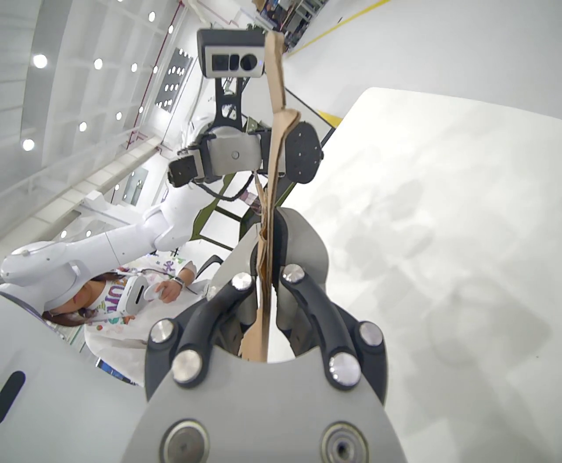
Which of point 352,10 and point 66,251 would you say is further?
point 352,10

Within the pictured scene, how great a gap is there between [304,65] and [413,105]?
3.332 meters

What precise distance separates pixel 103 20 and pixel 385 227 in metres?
5.942

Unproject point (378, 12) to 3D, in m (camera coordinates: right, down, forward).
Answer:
(0.959, -1.889, 1.767)

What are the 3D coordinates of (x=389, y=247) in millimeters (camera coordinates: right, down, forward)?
(169, 43, 300)

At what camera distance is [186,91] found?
5561 mm

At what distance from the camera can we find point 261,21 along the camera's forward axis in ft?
13.525

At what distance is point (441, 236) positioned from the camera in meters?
0.245

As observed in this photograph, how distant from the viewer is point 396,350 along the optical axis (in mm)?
237

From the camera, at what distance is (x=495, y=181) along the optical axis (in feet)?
0.706

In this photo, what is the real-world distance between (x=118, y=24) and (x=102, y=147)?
2.754 metres

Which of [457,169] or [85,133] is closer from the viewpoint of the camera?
[457,169]

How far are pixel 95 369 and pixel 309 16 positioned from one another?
5369 mm

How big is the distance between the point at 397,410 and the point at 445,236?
206 millimetres

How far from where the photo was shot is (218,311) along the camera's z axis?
7.2cm

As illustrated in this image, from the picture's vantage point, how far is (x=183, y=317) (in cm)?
7.6

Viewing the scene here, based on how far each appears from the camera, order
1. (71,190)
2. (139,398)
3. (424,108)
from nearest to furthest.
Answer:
(424,108), (139,398), (71,190)

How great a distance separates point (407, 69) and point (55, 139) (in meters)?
5.863

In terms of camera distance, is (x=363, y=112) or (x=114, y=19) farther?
(x=114, y=19)

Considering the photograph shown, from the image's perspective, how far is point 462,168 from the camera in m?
0.253

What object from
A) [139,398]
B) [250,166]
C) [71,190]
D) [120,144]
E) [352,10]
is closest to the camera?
[250,166]

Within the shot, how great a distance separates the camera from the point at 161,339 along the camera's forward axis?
0.212 feet

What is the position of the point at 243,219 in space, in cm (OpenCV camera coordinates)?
(-19.5, 0.6, 133.4)
